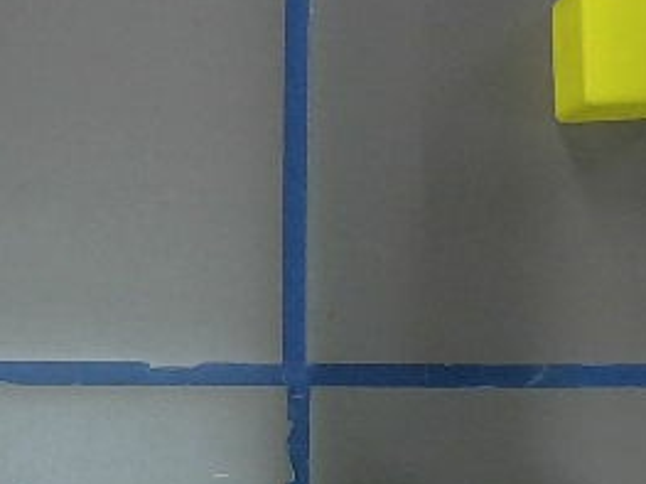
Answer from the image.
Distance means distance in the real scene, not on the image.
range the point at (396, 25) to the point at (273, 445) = 0.184 m
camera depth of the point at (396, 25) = 0.491 m
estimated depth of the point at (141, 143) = 0.483 m
